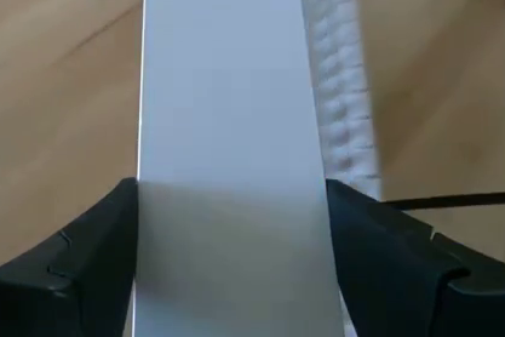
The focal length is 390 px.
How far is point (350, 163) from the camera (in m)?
0.22
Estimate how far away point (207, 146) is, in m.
0.10
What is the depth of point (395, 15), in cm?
27.1
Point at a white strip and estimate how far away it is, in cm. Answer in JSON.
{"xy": [236, 286], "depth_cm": 8.8}
